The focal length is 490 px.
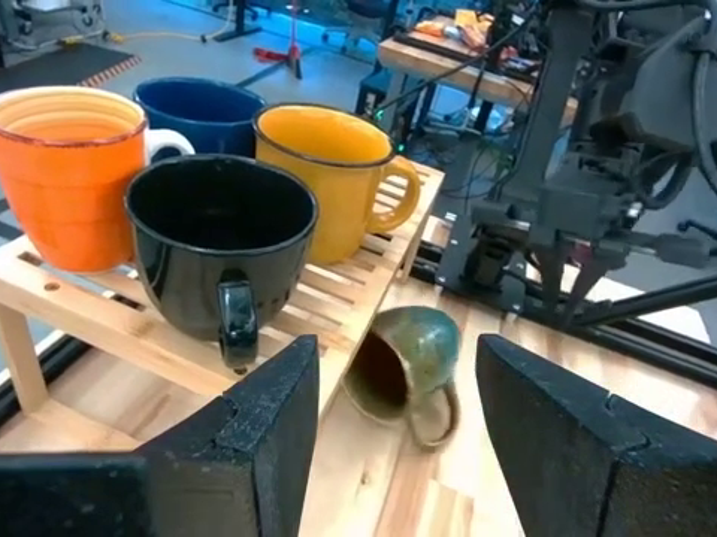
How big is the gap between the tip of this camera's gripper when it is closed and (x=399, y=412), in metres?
0.404

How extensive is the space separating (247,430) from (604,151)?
0.410 meters

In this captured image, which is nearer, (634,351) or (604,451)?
(604,451)

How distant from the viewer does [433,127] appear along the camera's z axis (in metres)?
3.185

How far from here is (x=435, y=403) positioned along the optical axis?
540 mm

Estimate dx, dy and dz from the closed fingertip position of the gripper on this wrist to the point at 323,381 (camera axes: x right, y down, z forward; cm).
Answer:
(-3.2, 5.2, 20.0)

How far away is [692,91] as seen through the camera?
1.110 feet

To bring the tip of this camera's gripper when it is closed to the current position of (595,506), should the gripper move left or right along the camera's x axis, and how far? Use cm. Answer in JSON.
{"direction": "right", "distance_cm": 2.2}

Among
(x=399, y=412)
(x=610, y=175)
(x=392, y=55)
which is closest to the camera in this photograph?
(x=610, y=175)

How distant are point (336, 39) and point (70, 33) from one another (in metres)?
2.358

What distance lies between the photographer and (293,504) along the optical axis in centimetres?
8.1

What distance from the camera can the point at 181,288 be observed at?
266 millimetres

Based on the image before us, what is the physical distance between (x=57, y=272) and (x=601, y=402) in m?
0.365

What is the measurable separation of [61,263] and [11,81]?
3551mm

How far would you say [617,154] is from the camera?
0.384 m

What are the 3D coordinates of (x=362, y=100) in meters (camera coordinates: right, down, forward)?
(0.021, -0.993, 2.867)

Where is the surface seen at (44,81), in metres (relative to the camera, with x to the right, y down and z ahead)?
(-2.054, -1.224, 3.125)

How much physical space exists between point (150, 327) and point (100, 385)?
20.4 centimetres

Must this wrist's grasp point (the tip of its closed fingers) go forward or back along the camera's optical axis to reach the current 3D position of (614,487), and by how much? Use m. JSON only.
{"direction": "back", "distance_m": 0.050}

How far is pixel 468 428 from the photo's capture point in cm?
52.4

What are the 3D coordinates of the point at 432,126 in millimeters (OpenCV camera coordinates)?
(486, -938, 3191)

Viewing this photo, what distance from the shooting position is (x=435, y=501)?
447mm

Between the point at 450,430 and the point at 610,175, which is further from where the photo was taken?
the point at 450,430

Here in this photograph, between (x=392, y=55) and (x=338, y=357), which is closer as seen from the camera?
(x=338, y=357)

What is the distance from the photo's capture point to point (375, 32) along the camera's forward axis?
4.730m

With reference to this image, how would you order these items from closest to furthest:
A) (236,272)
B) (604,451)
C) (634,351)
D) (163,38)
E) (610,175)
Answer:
1. (604,451)
2. (236,272)
3. (610,175)
4. (634,351)
5. (163,38)

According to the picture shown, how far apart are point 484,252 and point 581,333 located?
0.185 m
